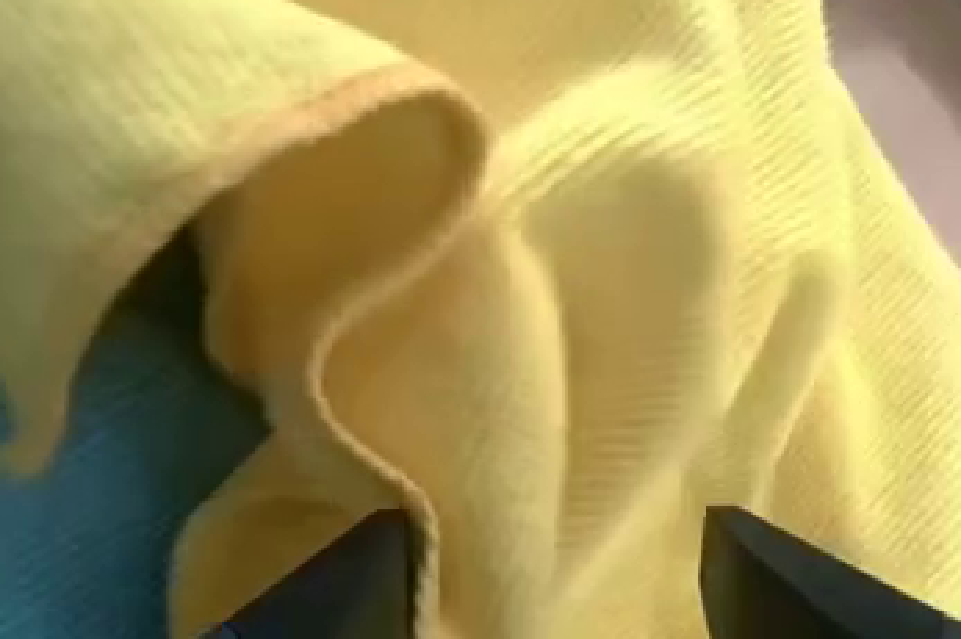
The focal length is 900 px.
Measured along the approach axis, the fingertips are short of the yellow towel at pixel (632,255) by 21 mm.
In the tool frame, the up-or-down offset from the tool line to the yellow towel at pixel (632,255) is 31 mm up.
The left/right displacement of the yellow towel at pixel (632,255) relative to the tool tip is 10 mm right.
